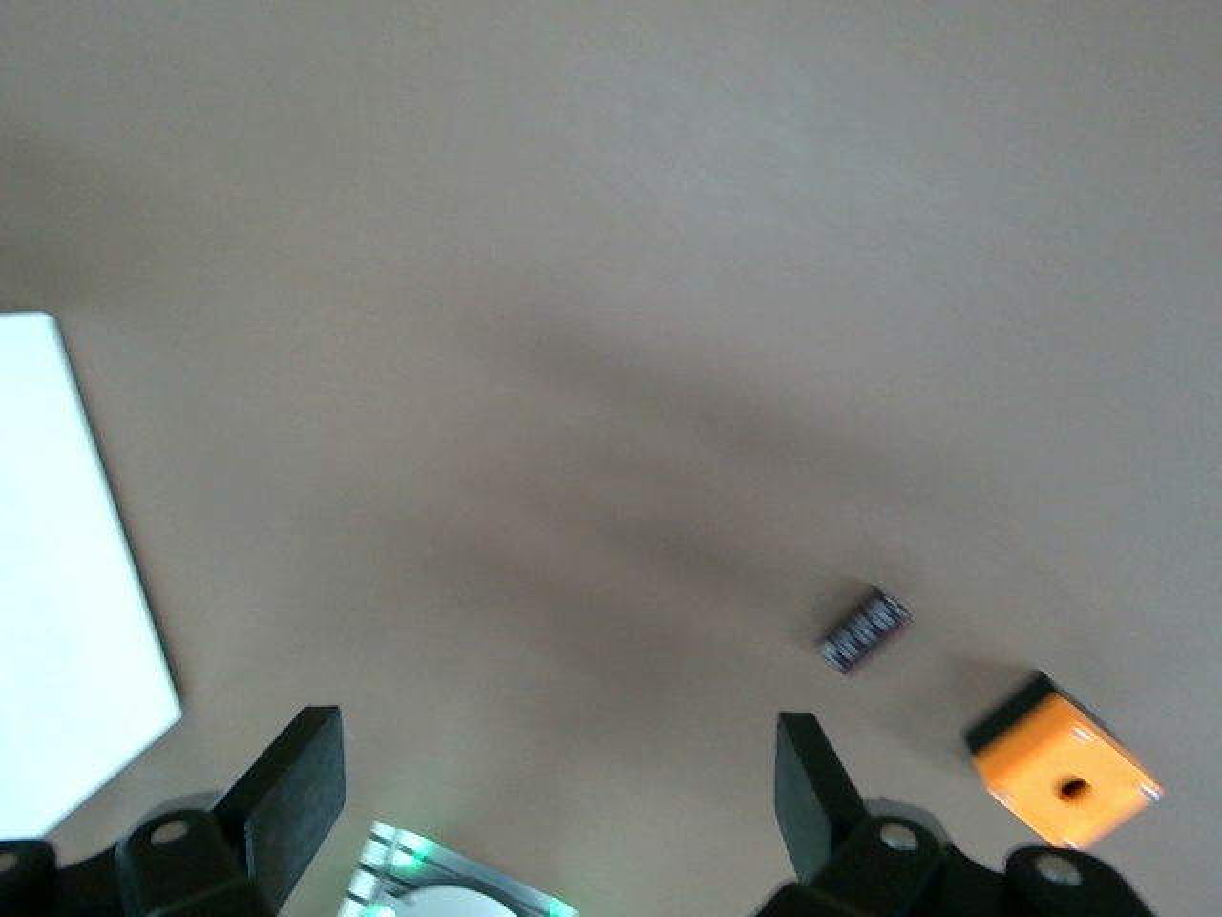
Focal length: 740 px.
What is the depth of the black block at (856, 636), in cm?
52.4
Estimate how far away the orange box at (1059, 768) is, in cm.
48.9
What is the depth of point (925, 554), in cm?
51.7
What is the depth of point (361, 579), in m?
0.59
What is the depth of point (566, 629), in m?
0.57
